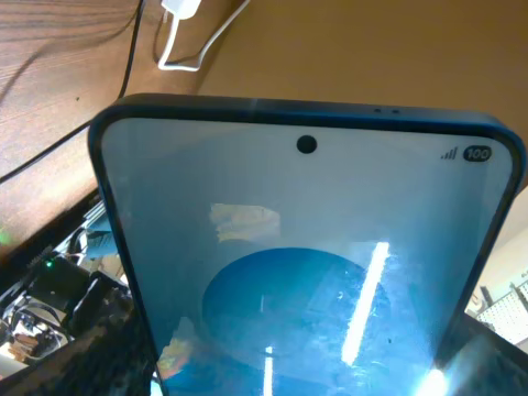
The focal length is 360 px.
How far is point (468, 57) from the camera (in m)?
0.727
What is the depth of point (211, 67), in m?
0.853
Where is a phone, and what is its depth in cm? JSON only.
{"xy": [307, 213], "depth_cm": 7.3}
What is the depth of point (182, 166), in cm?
6.9
